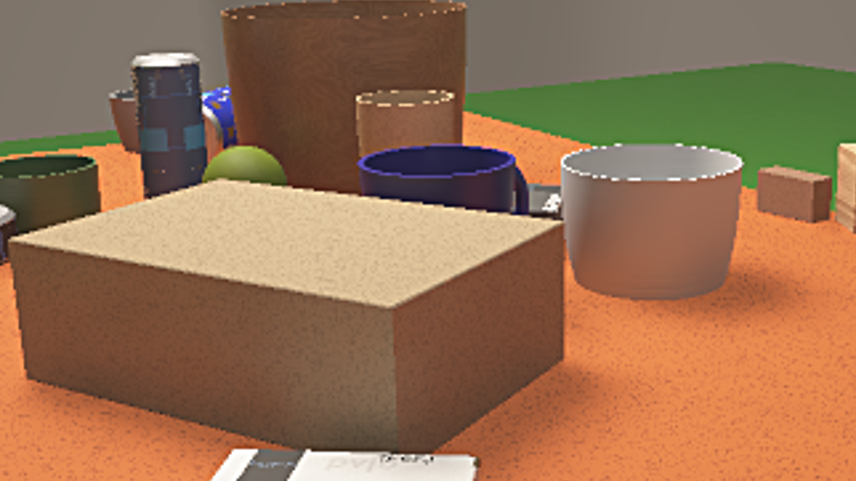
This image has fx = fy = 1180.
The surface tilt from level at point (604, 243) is 84 deg.
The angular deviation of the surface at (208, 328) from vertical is 0 deg.
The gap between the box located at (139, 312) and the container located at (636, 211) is 10.3 cm.
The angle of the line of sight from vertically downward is 75 deg.
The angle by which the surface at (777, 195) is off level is 90 deg.
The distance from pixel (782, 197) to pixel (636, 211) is 25.8 cm.
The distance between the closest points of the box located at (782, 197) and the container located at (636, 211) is 13.6 cm.
